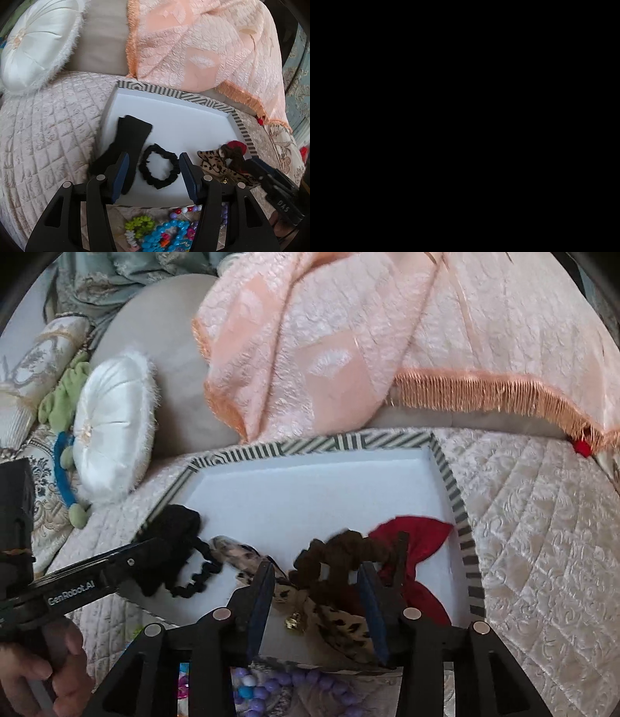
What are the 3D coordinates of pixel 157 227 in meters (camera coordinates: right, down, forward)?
(0.005, 0.115, 0.102)

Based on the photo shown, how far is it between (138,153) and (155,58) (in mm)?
267

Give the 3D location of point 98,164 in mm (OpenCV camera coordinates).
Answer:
(-59, 40, 115)

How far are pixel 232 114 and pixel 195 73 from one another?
16.4cm

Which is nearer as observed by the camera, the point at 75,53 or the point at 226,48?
the point at 226,48

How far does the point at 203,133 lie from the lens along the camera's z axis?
0.240 meters

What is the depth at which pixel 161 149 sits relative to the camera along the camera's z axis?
0.590 ft

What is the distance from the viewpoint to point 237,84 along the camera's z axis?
0.309m

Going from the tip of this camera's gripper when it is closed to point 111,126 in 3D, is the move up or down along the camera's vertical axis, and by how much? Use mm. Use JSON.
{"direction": "up", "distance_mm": 35}

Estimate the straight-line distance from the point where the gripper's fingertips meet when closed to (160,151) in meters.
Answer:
0.050

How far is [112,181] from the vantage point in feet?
0.241

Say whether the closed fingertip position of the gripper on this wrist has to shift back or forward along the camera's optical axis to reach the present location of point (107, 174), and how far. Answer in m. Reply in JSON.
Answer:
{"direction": "back", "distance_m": 0.050}

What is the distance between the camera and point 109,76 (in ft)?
1.085

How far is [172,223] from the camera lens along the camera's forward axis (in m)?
0.105

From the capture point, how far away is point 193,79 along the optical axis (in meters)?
0.319

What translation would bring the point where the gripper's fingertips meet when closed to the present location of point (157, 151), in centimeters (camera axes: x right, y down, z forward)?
(0.6, 0.2, 4.9)

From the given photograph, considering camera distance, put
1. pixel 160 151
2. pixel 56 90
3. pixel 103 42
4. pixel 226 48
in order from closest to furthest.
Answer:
pixel 160 151
pixel 56 90
pixel 226 48
pixel 103 42

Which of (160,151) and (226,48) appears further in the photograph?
(226,48)

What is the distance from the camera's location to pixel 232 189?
0.195 ft

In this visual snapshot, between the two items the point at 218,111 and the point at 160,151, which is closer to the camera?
the point at 160,151

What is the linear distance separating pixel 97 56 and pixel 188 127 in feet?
1.158

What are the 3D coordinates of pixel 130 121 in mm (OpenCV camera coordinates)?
(-32, -8, 162)

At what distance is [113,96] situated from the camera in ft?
0.697

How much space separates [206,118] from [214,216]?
10.39 inches

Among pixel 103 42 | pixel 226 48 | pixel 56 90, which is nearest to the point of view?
pixel 56 90

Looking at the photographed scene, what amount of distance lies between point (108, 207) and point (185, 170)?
0.349 feet

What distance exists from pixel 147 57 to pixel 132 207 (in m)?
0.339
